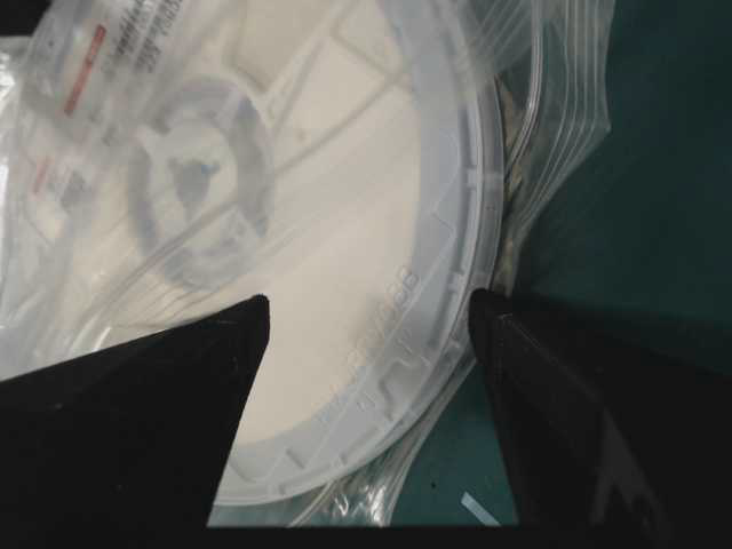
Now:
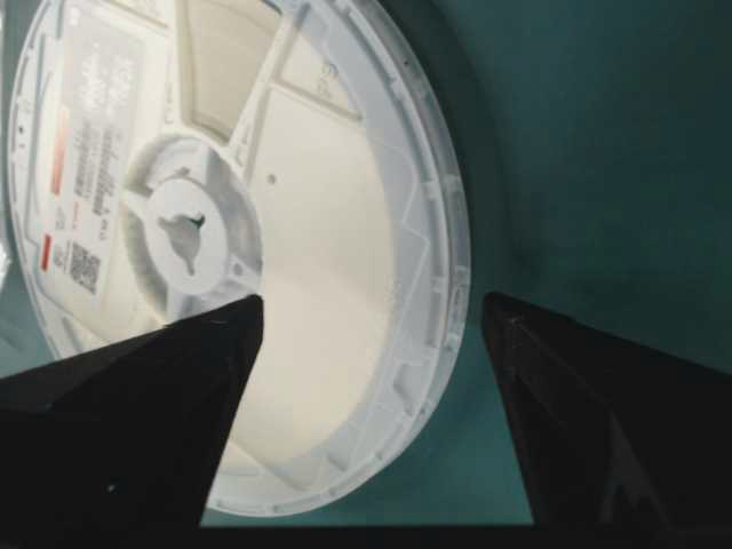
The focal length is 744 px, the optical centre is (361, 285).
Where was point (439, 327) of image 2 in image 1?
moved
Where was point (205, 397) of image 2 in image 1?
on the gripper
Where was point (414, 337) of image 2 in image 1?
moved
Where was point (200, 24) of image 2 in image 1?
out of view
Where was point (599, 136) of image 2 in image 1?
out of view
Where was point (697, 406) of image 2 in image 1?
on the gripper
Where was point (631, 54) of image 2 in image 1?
out of view
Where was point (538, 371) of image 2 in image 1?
on the gripper
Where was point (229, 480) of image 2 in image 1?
out of view
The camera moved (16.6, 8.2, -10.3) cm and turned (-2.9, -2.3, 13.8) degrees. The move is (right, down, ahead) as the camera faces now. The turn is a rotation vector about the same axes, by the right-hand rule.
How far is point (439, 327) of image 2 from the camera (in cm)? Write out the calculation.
Match in image 1: it moved, so can't triangulate
Depth: about 17.9 cm
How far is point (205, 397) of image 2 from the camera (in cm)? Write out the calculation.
Match in image 1: it moves with the camera, so can't triangulate
Depth: about 13.1 cm
